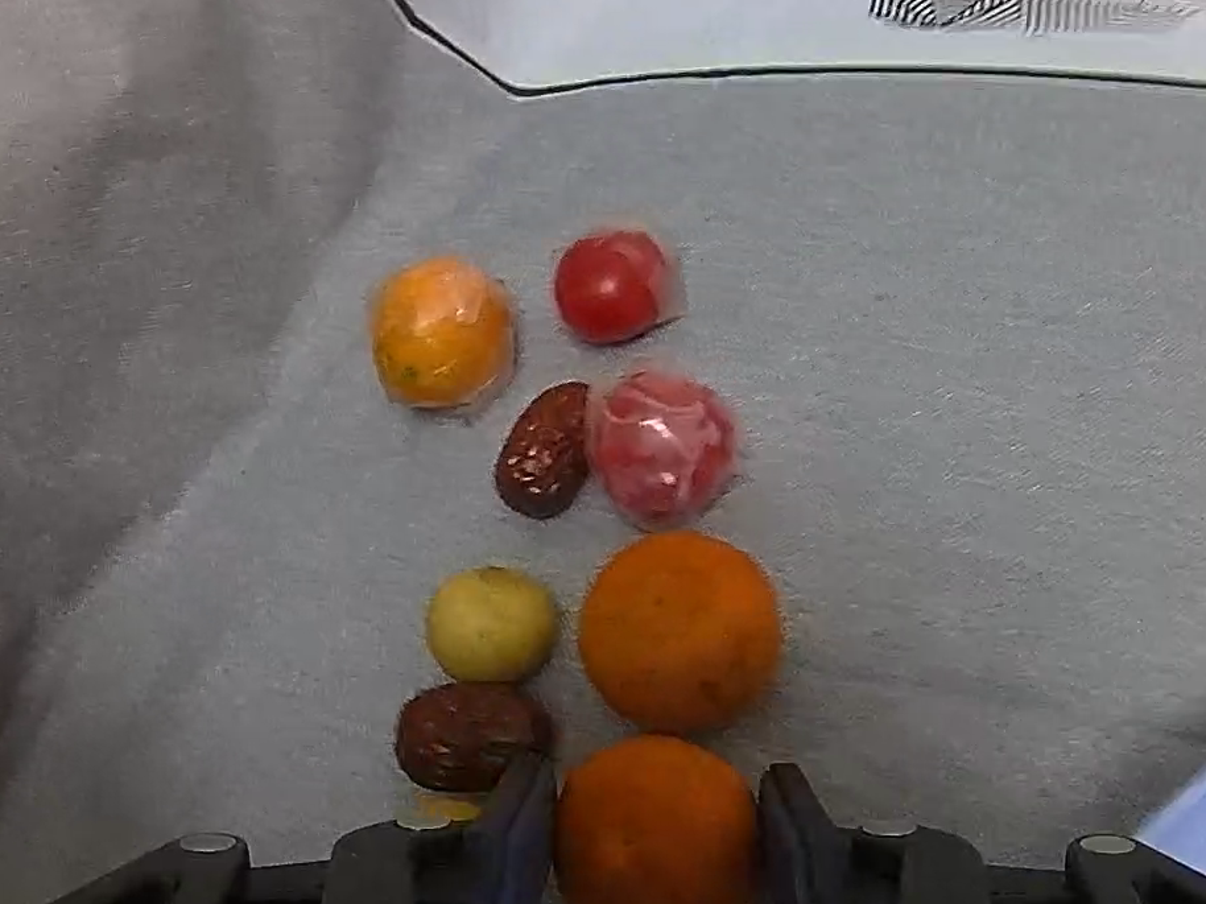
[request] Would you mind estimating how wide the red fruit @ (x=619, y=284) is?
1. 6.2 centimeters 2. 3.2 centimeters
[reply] 2
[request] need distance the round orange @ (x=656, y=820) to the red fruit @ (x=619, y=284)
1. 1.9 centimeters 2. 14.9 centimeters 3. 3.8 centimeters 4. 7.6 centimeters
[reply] 2
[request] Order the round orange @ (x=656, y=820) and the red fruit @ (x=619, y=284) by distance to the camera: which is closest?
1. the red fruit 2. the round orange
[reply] 2
